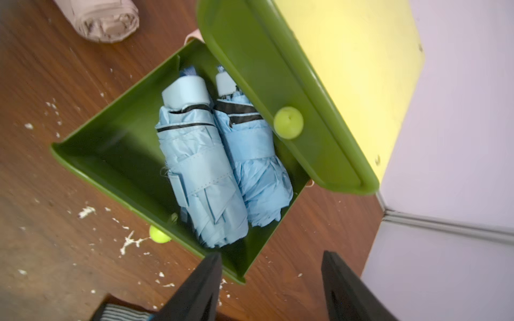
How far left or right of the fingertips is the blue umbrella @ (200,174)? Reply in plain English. Something like 0.061 m left.
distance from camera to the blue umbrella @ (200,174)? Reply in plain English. Its depth is about 0.172 m.
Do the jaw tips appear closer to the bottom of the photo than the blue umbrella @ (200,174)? Yes.
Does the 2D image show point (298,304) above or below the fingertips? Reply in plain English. Point (298,304) appears below the fingertips in the 2D image.
